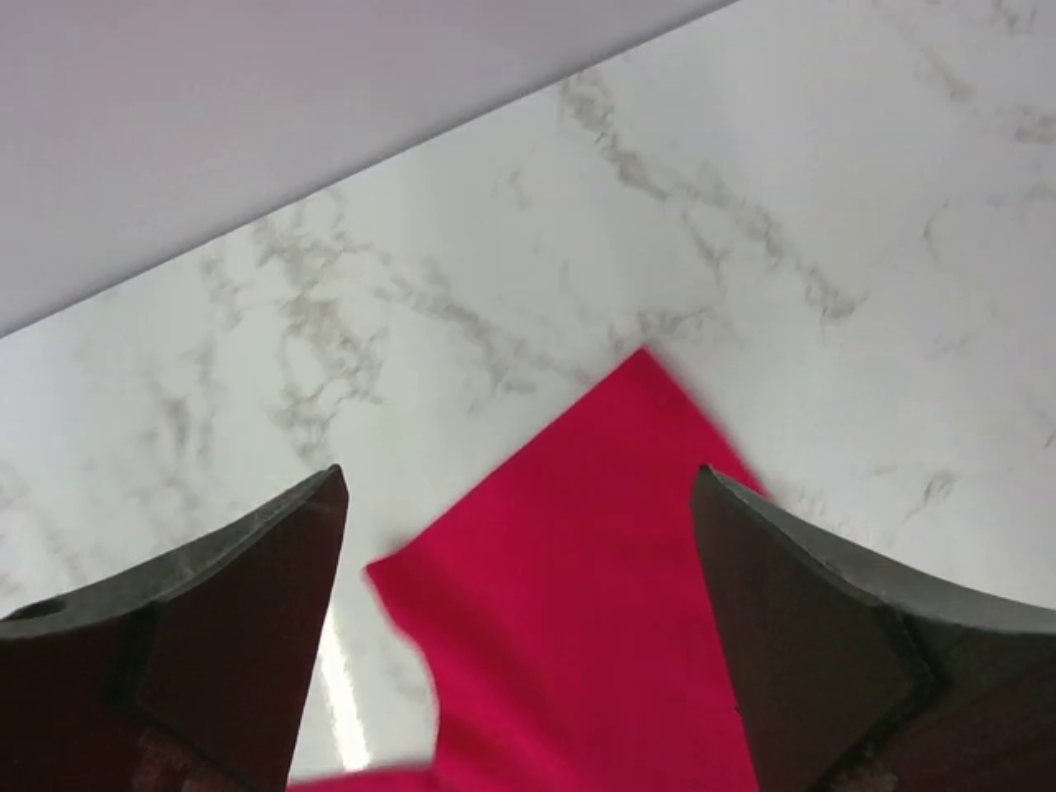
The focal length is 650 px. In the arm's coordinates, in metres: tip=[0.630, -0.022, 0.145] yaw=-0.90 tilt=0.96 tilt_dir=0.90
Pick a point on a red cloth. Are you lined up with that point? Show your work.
Red cloth: at (551, 598)
Where the gripper would land if lowered vertically: (612, 465)
Gap right in the picture: about -0.026 m
Gap up in the picture: about -0.056 m
Picture right, in the arm's axes = (cos(yaw), sin(yaw)) = (cos(-0.90), sin(-0.90)) = (0.622, -0.783)
Picture up, in the arm's axes = (-sin(yaw), cos(yaw)) = (0.783, 0.622)
Move = gap right * picture right + gap up * picture up = -0.026 * (0.622, -0.783) + (-0.056) * (0.783, 0.622) = (-0.060, -0.014) m
Target = tip + move = (0.630, -0.022) + (-0.060, -0.014) = (0.570, -0.036) m
Distance to move = sqrt((-0.060)^2 + (-0.014)^2) = 0.062 m
Lined up (within 0.02 m)? 0.062 >= 0.02, so no
